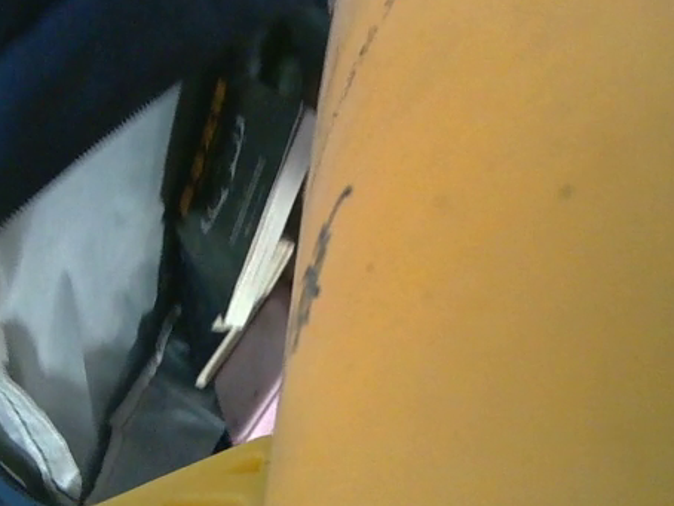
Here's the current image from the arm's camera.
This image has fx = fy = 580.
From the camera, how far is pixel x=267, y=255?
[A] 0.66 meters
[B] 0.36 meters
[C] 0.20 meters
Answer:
B
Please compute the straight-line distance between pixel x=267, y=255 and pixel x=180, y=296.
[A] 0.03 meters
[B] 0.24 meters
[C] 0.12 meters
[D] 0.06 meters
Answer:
C
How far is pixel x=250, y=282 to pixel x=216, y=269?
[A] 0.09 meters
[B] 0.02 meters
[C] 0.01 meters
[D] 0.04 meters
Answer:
D
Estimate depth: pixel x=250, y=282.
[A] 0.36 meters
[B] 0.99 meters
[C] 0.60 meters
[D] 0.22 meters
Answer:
A
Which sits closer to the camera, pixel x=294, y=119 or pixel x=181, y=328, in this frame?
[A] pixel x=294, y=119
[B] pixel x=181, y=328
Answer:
A
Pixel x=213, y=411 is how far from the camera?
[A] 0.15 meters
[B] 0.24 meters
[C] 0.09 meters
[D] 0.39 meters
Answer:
D
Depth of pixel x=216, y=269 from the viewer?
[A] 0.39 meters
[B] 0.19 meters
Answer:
A
